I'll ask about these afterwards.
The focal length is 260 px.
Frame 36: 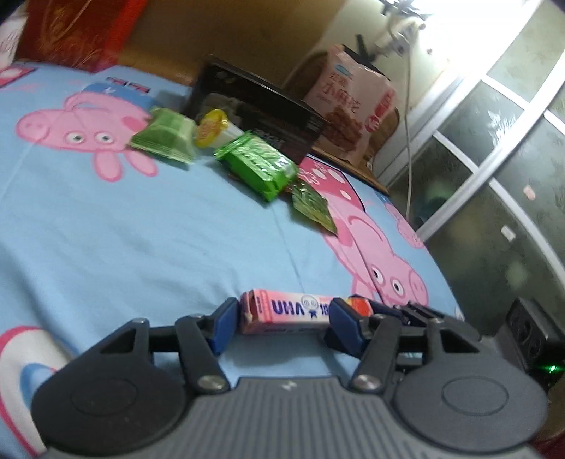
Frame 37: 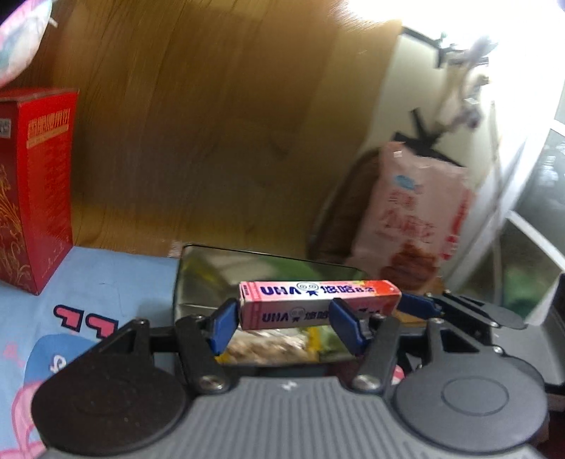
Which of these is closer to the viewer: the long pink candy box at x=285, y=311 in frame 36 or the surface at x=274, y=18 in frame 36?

It's the long pink candy box at x=285, y=311 in frame 36.

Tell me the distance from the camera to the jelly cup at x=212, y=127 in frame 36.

I'd say 0.253 m.

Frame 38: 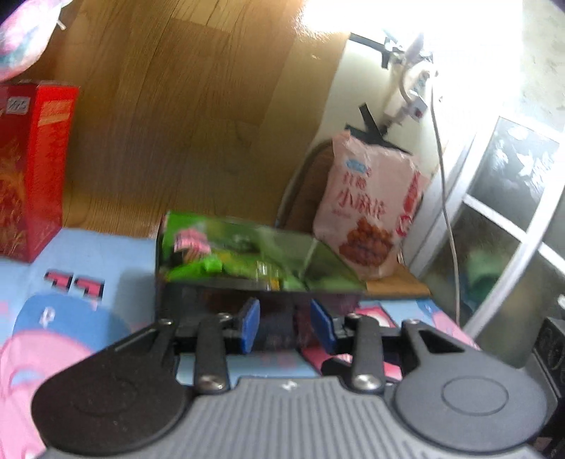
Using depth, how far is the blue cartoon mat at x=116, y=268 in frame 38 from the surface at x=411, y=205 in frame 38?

Close to 0.487 m.

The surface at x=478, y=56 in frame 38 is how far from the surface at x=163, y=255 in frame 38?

It comes to 0.851 m.

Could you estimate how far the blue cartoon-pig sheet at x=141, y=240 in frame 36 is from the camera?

Somewhere near 0.149 m.

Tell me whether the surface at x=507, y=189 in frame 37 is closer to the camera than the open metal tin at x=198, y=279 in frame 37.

no

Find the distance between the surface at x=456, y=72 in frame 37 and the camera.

Looks like 0.298 m.

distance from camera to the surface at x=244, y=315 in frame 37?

I'd estimate 0.135 m.

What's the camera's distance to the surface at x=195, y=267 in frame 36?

About 0.163 m.

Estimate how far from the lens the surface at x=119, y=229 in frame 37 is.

0.299 m from the camera.

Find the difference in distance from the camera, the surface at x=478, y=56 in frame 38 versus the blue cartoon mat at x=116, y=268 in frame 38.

It's 0.179 m deeper.

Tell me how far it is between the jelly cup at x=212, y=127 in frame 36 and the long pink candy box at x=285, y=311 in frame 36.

I get 0.210 m.

